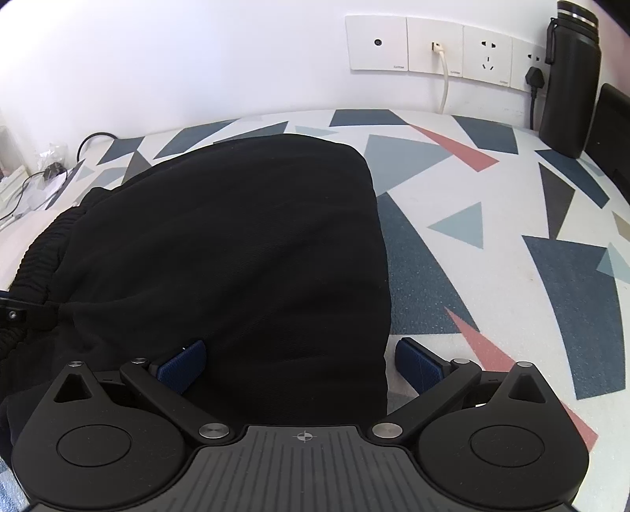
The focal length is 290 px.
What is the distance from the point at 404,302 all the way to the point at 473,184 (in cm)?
16.1

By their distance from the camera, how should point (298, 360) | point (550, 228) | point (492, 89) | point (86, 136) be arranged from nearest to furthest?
point (298, 360) → point (550, 228) → point (492, 89) → point (86, 136)

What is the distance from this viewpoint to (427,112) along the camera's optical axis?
36.4 centimetres

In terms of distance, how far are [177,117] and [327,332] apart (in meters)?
0.51

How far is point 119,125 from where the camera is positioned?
461 millimetres

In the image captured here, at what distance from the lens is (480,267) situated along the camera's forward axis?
0.584 feet

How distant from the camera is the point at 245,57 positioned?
35.5 centimetres

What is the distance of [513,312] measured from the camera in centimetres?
15.1

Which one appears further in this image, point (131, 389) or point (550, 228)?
point (550, 228)

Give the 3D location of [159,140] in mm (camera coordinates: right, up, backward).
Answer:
(-249, 235, -434)

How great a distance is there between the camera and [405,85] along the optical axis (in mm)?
351

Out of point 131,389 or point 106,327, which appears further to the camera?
point 106,327

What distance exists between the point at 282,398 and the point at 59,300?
15.2 centimetres

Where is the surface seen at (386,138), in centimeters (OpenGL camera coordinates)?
(10.0, 16.1, -31.3)

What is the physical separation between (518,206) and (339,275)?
0.21 metres

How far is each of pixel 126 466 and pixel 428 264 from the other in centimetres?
19.4

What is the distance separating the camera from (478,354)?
0.459 ft

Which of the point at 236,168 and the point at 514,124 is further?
the point at 514,124

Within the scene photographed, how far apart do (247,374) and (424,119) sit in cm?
39.6

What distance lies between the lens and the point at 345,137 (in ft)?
1.06

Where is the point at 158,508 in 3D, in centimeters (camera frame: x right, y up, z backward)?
(-2.3, -3.8, -3.2)

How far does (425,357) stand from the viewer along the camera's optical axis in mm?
105

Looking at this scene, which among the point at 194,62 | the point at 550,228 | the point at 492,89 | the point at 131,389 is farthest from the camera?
the point at 194,62
